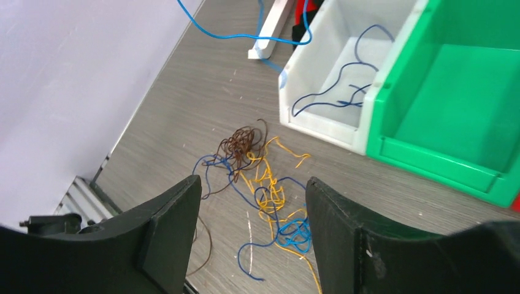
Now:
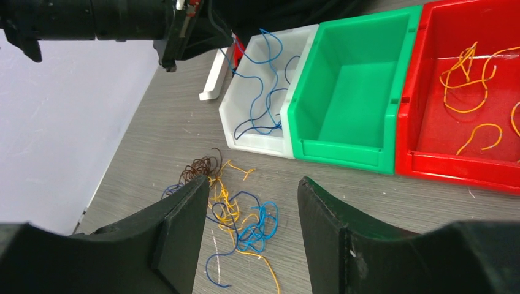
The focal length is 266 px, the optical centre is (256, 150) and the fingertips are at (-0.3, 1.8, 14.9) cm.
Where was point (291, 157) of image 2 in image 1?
[360, 153]
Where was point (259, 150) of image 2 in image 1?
[319, 136]
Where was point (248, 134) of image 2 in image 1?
[310, 114]
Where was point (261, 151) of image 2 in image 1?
[322, 137]
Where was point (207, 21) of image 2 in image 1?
out of view
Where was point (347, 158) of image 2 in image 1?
[442, 173]
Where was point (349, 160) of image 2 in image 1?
[444, 176]
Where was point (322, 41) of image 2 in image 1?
[437, 10]
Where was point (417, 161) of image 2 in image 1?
out of view
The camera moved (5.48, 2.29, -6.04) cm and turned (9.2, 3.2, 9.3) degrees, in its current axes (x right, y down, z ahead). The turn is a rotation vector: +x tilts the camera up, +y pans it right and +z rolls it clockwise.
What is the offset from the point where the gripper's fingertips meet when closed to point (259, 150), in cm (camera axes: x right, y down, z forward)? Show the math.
Match in image 1: (319, 136)
Lens distortion: small
With the camera's turn undone = (319, 136) rotated by (-9.2, -3.2, -9.3) degrees = (304, 170)
Shift in x = 304 - 259 = 45 px
Pixels from centre = 304 - 256 = 48 px
Depth = (focal length * move right - pixels from centre * move ahead) / shift = (266 * 5.48 - 48 * (-6.04)) / 45 = (1457.68 - (-289.92)) / 45 = 1747.6 / 45 = 38.8 cm
Right of the camera ≈ 0.3 cm
Down from the camera ≈ 0.1 cm
From the fingertips = (right, down, depth) - fingertips = (0.3, 0.1, 38.8) - (-0.3, 1.8, 14.9) = (0.6, -1.7, 23.9) cm
Would the fingertips close on that exact spot? no
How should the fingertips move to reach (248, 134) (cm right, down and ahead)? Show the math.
Match in image 1: (310, 114)
Lens distortion: small
With the camera's turn undone = (310, 114) rotated by (-9.2, -3.2, -9.3) degrees = (291, 150)
Shift in x = 291 - 248 = 43 px
Pixels from centre = 291 - 256 = 35 px
Depth = (focal length * move right - pixels from centre * move ahead) / shift = (266 * 5.48 - 35 * (-6.04)) / 43 = (1457.68 - (-211.4)) / 43 = 1669.08 / 43 = 38.8 cm
Right of the camera = (x - centre x) * depth / focal length = (248 - 256) * 38.8 / 266 = -1.2 cm
Down from the camera = (y - centre y) * depth / focal length = (134 - 150) * 38.8 / 266 = -2.3 cm
From the fingertips = (right, down, depth) - fingertips = (-1.2, -2.3, 38.8) - (-0.3, 1.8, 14.9) = (-0.9, -4.1, 23.9) cm
Would the fingertips close on that exact spot? no
